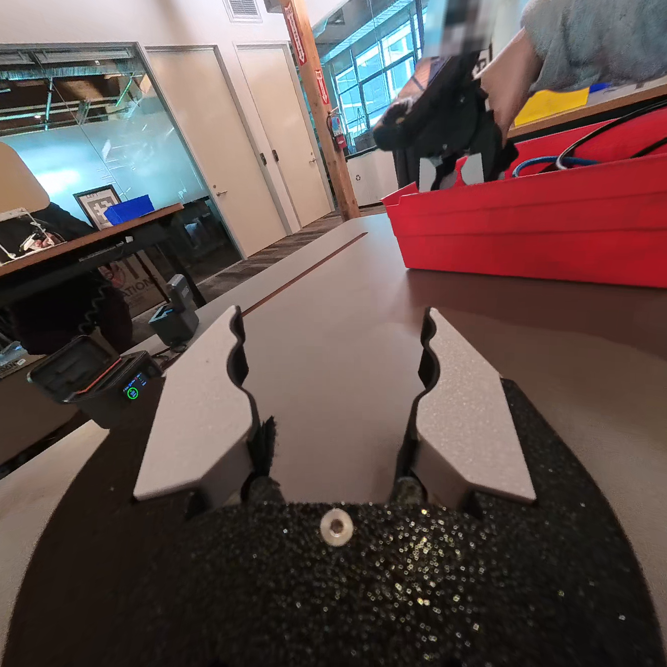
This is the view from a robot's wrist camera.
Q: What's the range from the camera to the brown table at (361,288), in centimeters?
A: It's 40.8 centimeters away.
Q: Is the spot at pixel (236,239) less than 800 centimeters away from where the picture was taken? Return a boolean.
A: True
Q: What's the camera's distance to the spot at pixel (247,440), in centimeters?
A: It's 6.9 centimeters away.
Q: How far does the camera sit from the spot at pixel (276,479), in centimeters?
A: It's roughly 19.1 centimeters from the lens.
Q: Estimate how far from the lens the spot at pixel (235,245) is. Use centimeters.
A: 410.8 centimeters, roughly.
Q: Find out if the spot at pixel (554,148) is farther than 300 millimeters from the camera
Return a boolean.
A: True
